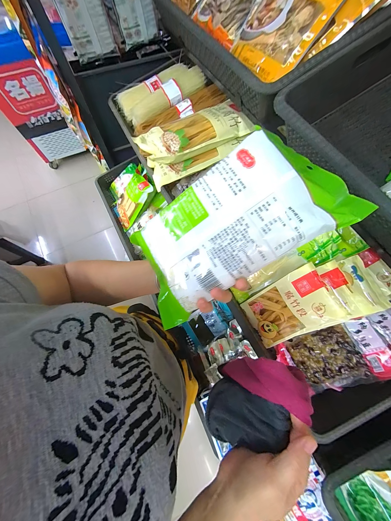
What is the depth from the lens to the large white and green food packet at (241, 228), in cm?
22.4
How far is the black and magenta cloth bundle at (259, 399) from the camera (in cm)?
25.5
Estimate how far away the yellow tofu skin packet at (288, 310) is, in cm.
42.2
